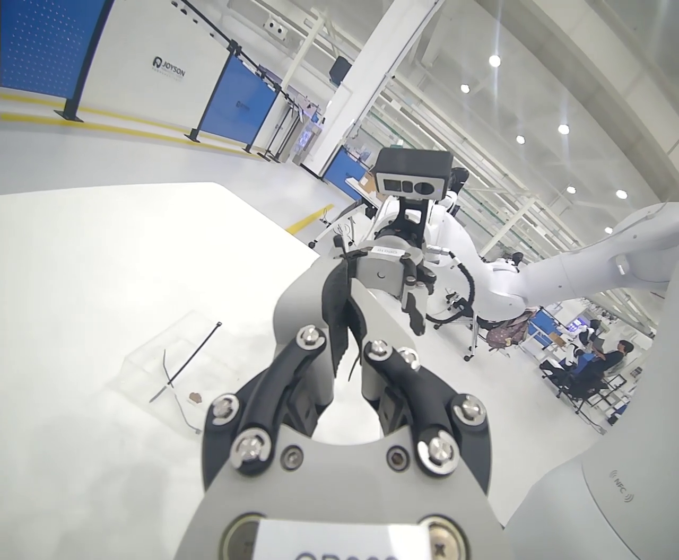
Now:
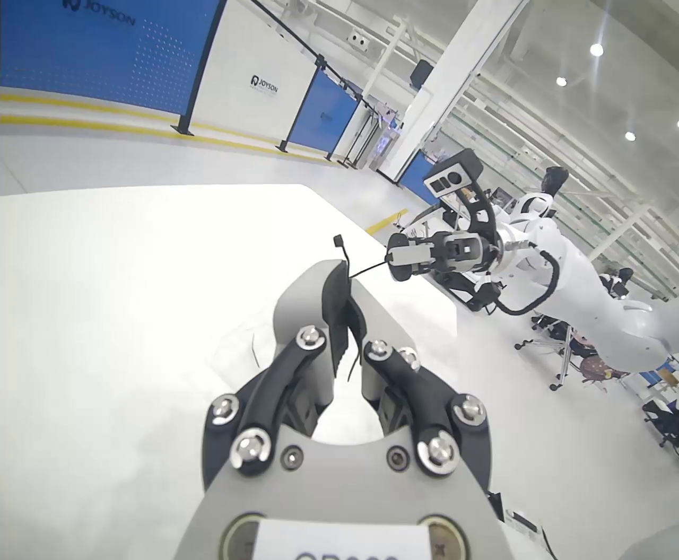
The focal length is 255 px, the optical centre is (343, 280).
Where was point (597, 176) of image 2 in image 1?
[493, 175]
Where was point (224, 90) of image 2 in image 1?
[121, 70]
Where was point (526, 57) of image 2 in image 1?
[434, 63]
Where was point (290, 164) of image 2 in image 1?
[204, 156]
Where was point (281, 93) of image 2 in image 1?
[189, 78]
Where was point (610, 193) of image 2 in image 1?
[504, 189]
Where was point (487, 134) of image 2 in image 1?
[403, 135]
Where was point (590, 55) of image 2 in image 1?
[489, 65]
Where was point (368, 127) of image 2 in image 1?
[289, 120]
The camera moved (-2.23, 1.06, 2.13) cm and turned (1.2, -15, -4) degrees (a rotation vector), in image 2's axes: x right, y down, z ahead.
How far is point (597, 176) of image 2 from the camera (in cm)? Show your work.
Same point in image 1: (493, 175)
Lens distortion: too large to triangulate
Depth ≈ 381.6 cm
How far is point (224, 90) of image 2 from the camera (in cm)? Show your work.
Same point in image 1: (121, 70)
Lens distortion: too large to triangulate
Depth ≈ 208.0 cm
